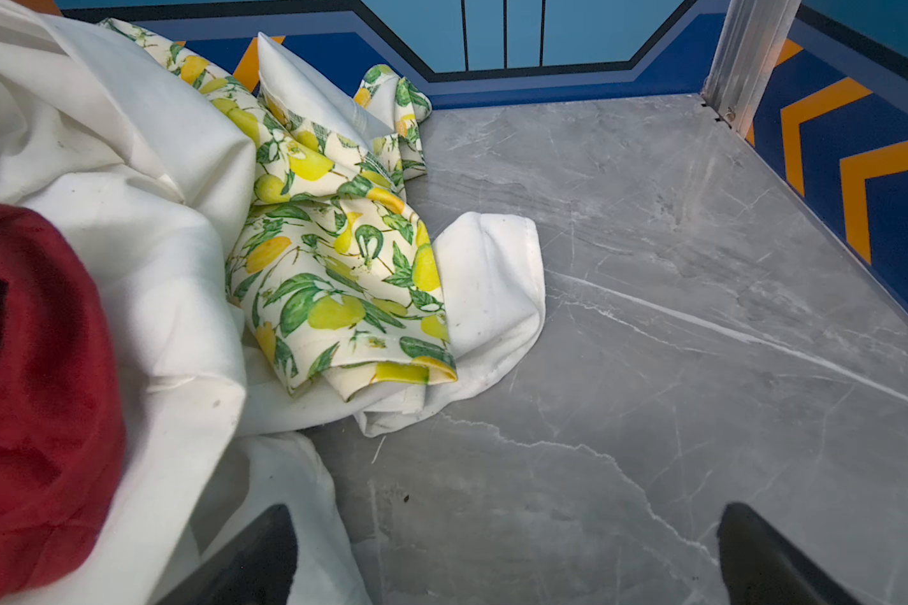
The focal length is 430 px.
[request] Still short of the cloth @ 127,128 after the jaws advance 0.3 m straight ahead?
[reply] No.
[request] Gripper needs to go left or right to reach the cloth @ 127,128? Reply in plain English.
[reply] To line up with the cloth @ 127,128, the gripper must shift left.
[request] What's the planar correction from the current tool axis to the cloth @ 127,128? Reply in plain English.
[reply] The alignment correction needed for the cloth @ 127,128 in the gripper's frame is 0.165 m to the left and 0.058 m up.
